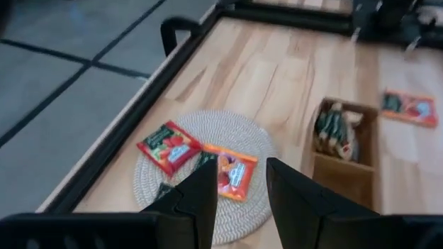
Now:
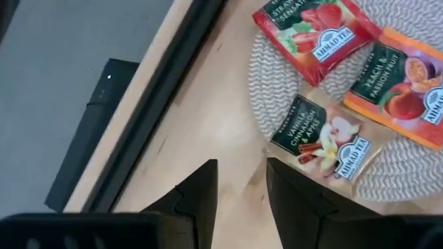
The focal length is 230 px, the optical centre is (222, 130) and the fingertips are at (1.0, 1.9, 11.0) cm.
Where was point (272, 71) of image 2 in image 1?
[147, 171]
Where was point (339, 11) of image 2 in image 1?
[182, 139]
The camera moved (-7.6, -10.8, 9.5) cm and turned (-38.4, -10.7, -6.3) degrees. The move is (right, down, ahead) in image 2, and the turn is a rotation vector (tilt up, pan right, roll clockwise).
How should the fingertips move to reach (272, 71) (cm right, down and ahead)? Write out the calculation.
Match in image 1: (147, 171)
Lens distortion: small
Without the rotation = (147, 171) rotated by (38.4, 10.7, 6.3) degrees = (192, 1)
Parallax in x = 192 - 272 = -80 px
Pixels from centre = 192 - 222 = -30 px
Depth = (focal length * move right - pixels from centre * move ahead) / parallax = (230 * (-7.6) - (-30) * 9.5) / (-80) = (-1748 - (-285)) / (-80) = -1463 / (-80) = 18.3 cm
Right of the camera = (x - centre x) * depth / focal length = (272 - 222) * 18.3 / 230 = 4.0 cm
Down from the camera = (y - centre y) * depth / focal length = (71 - 130) * 18.3 / 230 = -4.7 cm
Offset = (right, down, depth) - fingertips = (4.0, -4.7, 18.3) - (1.0, 1.9, 11.0) = (3.0, -6.6, 7.3) cm
Between the fingers? no
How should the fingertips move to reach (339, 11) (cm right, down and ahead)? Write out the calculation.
Match in image 1: (182, 139)
Lens distortion: small
Without the rotation = (182, 139) rotated by (38.4, 10.7, 6.3) degrees = (232, -40)
Parallax in x = 232 - 339 = -107 px
Pixels from centre = 232 - 222 = 10 px
Depth = (focal length * move right - pixels from centre * move ahead) / parallax = (230 * (-7.6) - 10 * 9.5) / (-107) = (-1748 - 95) / (-107) = -1843 / (-107) = 17.2 cm
Right of the camera: about 8.9 cm
Down from the camera: about -9.0 cm
Offset = (right, down, depth) - fingertips = (8.9, -9.0, 17.2) - (1.0, 1.9, 11.0) = (7.9, -10.9, 6.2) cm
Between the fingers? no
